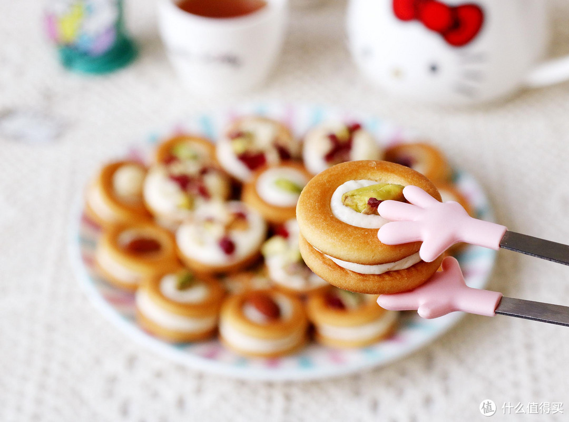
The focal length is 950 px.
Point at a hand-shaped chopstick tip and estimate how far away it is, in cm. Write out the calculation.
Pixel: (434, 224)
Endpoints: (379, 214), (502, 236)
Size in the image = √((502 - 379)² + (236 - 214)²) = 125 px
Physical size ≈ 3.6 cm
Depth = focal length × physical size / size in the image = 950 × 3.6 / 125 = 27.4 cm
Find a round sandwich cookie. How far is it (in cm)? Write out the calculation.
Pixel: (357, 226)
Endpoints: (333, 167), (388, 292)
Size in the image = √((388 - 333)² + (292 - 167)²) = 137 px
Physical size ≈ 4.2 cm
Depth = focal length × physical size / size in the image = 950 × 4.2 / 137 = 29.1 cm
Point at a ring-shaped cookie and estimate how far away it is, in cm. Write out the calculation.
Pixel: (349, 322)
Endpoints: (308, 317), (395, 326)
Size in the image = √((395 - 308)² + (326 - 317)²) = 87 px
Physical size ≈ 3.9 cm
Depth = focal length × physical size / size in the image = 950 × 3.9 / 87 = 42.6 cm
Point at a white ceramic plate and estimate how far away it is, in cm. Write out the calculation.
Pixel: (312, 353)
Endpoints: (76, 272), (492, 265)
Size in the image = √((492 - 76)² + (272 - 265)²) = 416 px
Physical size ≈ 19.1 cm
Depth = focal length × physical size / size in the image = 950 × 19.1 / 416 = 43.6 cm
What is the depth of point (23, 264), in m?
0.49
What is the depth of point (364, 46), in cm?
56.0
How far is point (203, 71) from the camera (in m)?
0.58
